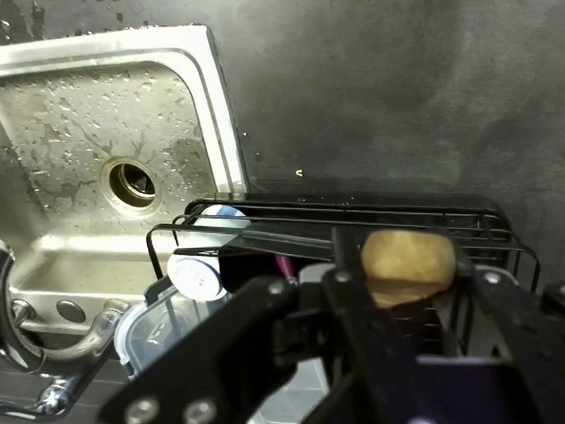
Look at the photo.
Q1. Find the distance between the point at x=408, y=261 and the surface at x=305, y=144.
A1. 16.2 inches

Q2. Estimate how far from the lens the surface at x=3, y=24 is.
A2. 21.8 inches

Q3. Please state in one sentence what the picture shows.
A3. The picture shows a kitchen sink area with a rack of items beside the basin, partly hidden by gripper hardware.

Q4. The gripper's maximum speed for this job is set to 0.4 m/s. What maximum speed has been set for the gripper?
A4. The maximum speed has been set to 0.4 m/s.

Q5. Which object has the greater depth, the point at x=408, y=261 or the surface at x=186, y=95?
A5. The surface at x=186, y=95

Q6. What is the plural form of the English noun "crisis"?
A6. The plural is "crises".

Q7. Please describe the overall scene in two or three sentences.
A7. A metal sink with water droplets and a round drain is set into a dark countertop at the left. Beside it, a black wire rack holds several items, including clear plastic containers. Dark mechanical parts and a blurry tan object appear in the foreground.

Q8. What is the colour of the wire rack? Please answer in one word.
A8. Black

